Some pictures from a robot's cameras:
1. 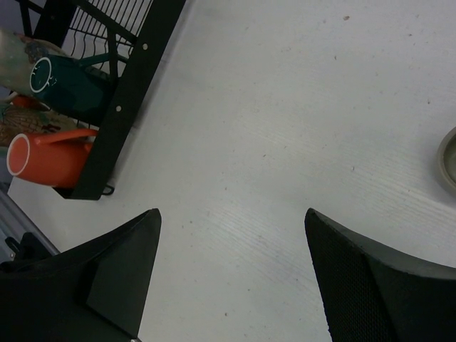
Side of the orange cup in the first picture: left.
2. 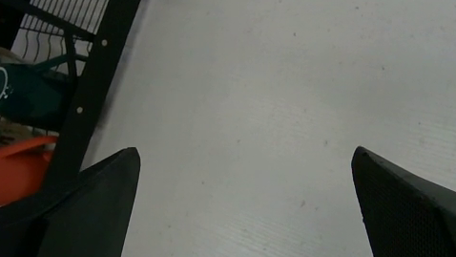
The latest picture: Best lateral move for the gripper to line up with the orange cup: left.
